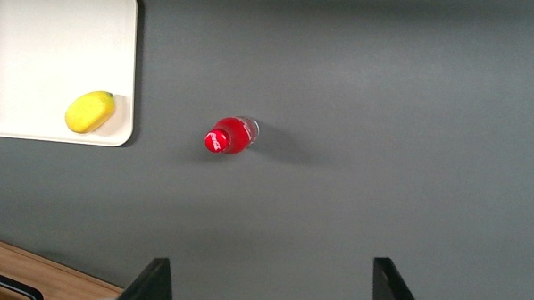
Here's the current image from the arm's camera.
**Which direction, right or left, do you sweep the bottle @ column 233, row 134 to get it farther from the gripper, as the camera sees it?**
left

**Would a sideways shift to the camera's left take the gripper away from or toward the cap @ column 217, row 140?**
toward

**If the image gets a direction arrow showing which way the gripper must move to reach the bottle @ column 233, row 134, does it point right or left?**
left

